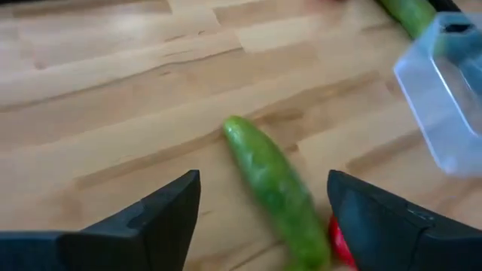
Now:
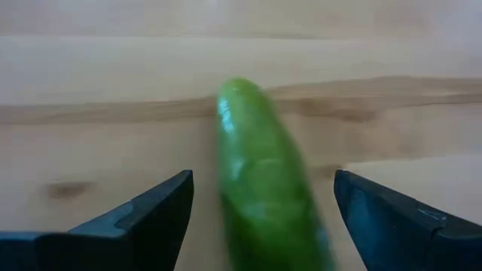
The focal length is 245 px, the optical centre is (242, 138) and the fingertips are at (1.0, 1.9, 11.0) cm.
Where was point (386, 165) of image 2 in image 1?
[316, 138]
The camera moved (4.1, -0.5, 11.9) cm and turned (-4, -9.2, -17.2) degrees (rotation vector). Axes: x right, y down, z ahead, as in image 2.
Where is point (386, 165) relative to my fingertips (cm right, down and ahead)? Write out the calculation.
Same point in image 1: (316, 138)
Lens distortion: small
Without the rotation = (316, 138) rotated by (4, 9.2, 17.2) degrees = (360, 150)
Disparity in x = 360 - 386 = -26 px
Pixels from centre = 360 - 242 = 118 px
Depth = (focal length · move right - pixels from centre · move ahead) / disparity = (245 · 4.1 - 118 · 11.9) / (-26) = (1004.5 - 1404.2) / (-26) = -399.7 / (-26) = 15.4 cm
Right of the camera = (x - centre x) · depth / focal length = (386 - 242) · 15.4 / 245 = 9.1 cm
Down from the camera = (y - centre y) · depth / focal length = (165 - 138) · 15.4 / 245 = 1.7 cm
From the fingertips = (right, down, depth) - fingertips = (9.1, 1.7, 15.4) - (1.0, 1.9, 11.0) = (8.1, -0.2, 4.4) cm
Between the fingers? no
